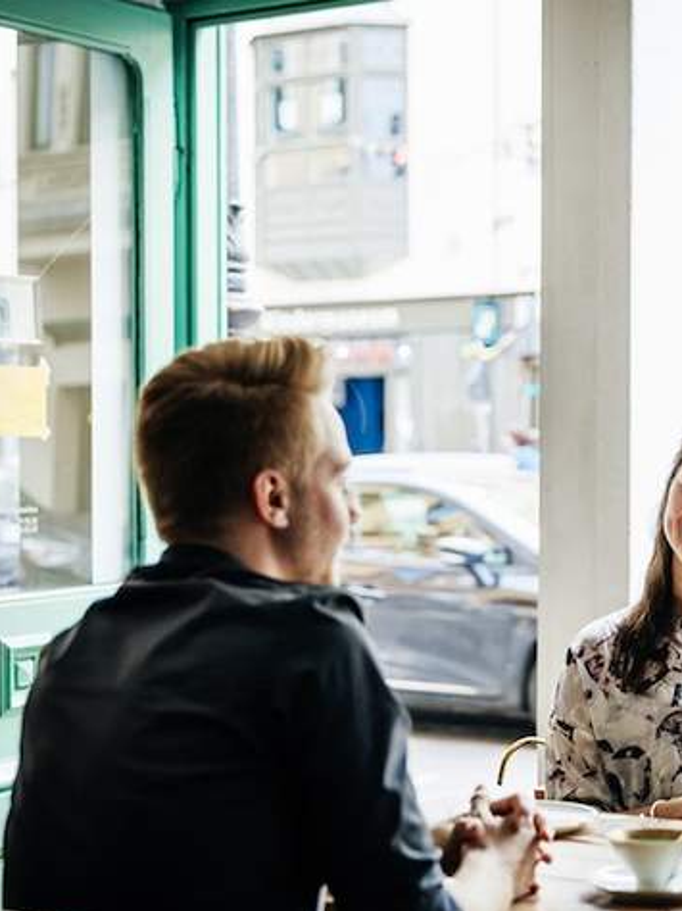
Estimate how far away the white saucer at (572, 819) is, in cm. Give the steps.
Opposite edges: (540, 813), (599, 814)
Physical size ≈ 7.6 cm
Size in the image = √((599 − 540)² + (814 − 813)²) = 59 px
Focal length ≈ 1830 px
Depth = focal length × physical size ÷ size in the image = 1830 × 7.6 ÷ 59 = 235.7 cm
